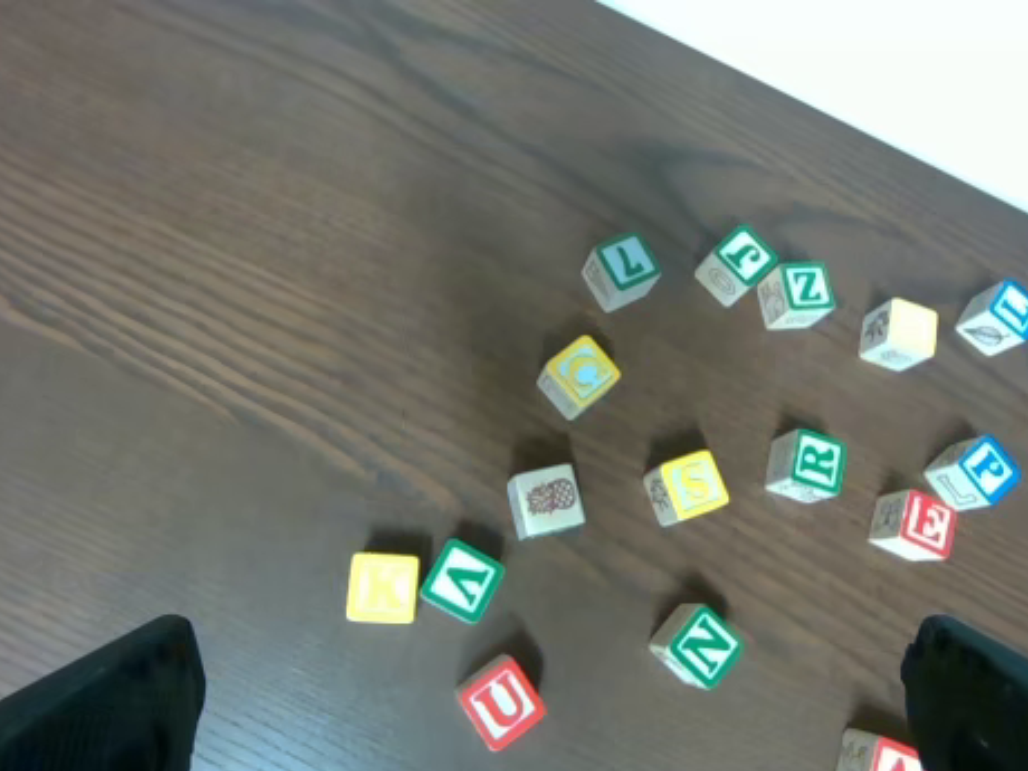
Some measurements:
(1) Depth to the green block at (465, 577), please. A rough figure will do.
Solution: 34 cm
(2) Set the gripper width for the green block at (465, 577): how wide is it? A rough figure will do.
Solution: 3 cm
